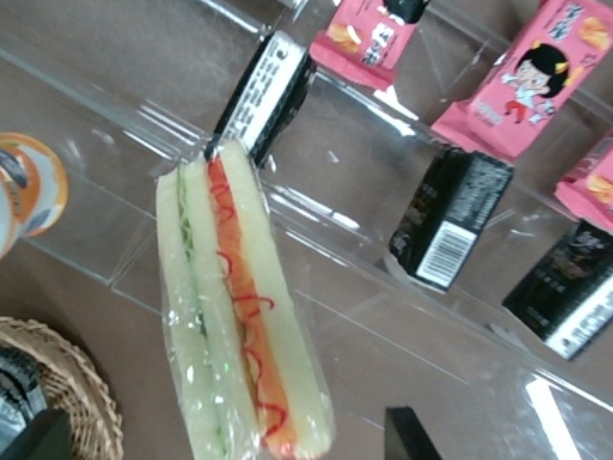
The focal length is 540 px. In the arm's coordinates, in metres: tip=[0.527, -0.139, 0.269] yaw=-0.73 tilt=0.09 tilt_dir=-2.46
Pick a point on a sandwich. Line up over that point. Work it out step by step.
Sandwich: at (236, 332)
Spot straight below the gripper: (242, 341)
Error right in the image: about -0.003 m
Error up in the image: about 0.002 m
Image right, in the arm's axes = (cos(yaw), sin(yaw)) = (cos(-0.73), sin(-0.73)) = (0.745, -0.667)
Image up, in the arm's axes = (-sin(yaw), cos(yaw)) = (0.667, 0.745)
Move = error right * image right + error up * image up = -0.003 * (0.745, -0.667) + 0.002 * (0.667, 0.745) = (-0.001, 0.003) m
New position = tip + move = (0.527, -0.139) + (-0.001, 0.003) = (0.526, -0.136) m
Length of the move = sqrt((-0.001)^2 + 0.003^2) = 0.003 m
Lined up already (within 0.02 m)? 0.003 < 0.02, so yes
